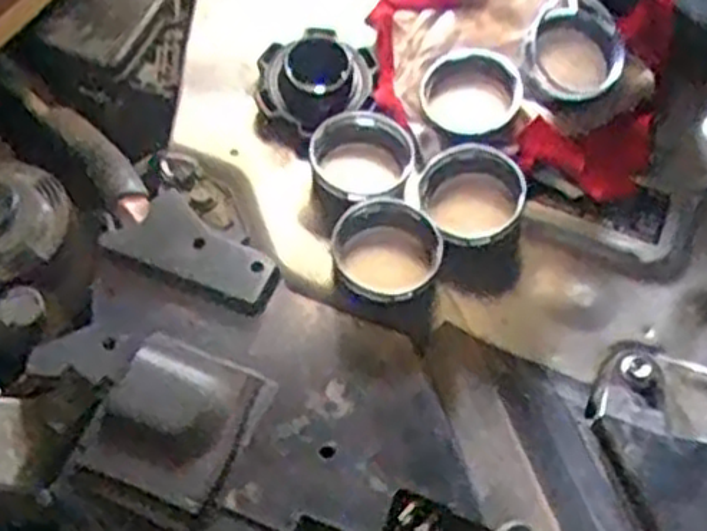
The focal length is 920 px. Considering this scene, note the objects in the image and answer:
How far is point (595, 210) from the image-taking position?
46.2 cm

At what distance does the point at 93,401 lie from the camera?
39.2cm

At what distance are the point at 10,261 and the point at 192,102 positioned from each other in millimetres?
126

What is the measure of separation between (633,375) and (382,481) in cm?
12.6

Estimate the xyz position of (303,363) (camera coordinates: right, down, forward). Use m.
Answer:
(-0.022, 0.043, 0.402)

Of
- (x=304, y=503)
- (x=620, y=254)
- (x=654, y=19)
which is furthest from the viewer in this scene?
(x=654, y=19)

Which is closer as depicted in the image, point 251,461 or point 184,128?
point 251,461

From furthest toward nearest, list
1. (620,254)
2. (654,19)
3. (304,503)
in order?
(654,19) → (620,254) → (304,503)

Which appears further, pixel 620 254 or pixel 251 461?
pixel 620 254

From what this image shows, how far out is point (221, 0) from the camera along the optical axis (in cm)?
53.2

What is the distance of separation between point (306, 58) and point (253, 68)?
1.46 inches

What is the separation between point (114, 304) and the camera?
0.415m

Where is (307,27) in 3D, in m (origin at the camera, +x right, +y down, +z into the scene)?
(-0.025, -0.131, 0.510)

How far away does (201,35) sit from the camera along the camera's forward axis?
518 millimetres

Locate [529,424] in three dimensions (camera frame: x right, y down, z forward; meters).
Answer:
(0.077, 0.069, 0.399)

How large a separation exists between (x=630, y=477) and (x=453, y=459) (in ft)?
0.241

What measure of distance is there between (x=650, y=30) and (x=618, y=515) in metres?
0.264

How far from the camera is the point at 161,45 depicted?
541 millimetres

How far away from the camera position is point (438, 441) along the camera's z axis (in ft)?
1.271

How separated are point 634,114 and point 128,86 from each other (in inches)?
11.06

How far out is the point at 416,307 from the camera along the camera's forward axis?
424mm

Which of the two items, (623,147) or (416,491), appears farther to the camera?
(623,147)

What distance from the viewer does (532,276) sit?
44.3 cm
